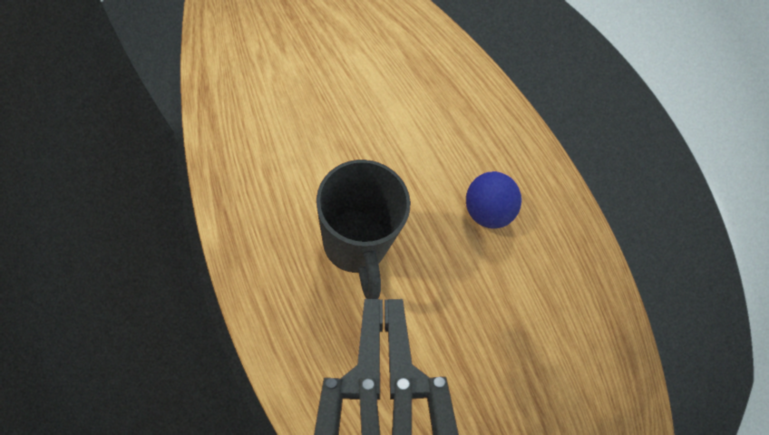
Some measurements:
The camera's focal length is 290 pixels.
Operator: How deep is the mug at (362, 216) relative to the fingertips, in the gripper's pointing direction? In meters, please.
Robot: around 0.167 m
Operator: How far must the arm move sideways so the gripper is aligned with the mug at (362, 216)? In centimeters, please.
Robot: left 2.1 cm
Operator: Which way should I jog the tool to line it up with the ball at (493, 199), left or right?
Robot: right
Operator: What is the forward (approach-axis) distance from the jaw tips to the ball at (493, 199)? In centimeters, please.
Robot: around 15.0 cm
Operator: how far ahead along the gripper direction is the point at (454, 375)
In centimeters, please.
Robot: around 2.7 cm
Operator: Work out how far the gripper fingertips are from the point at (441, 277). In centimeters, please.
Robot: around 17.8 cm
